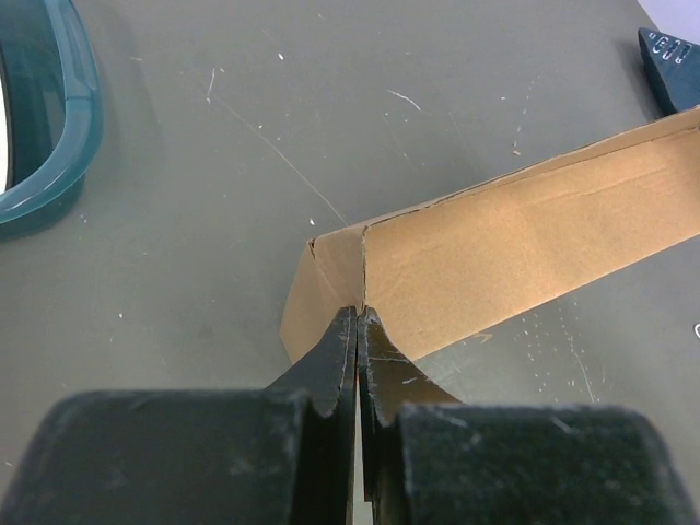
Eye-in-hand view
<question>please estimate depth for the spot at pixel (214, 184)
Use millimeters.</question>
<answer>371 mm, roughly.</answer>
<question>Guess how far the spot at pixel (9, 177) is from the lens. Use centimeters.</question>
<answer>27.4 cm from the camera.</answer>
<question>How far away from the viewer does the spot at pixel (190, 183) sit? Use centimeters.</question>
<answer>Looks like 36.6 cm.</answer>
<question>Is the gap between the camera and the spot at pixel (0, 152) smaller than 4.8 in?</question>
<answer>No</answer>
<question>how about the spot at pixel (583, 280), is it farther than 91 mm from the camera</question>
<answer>Yes</answer>
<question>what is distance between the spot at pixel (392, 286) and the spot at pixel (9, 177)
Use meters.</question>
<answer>0.266 m or so.</answer>
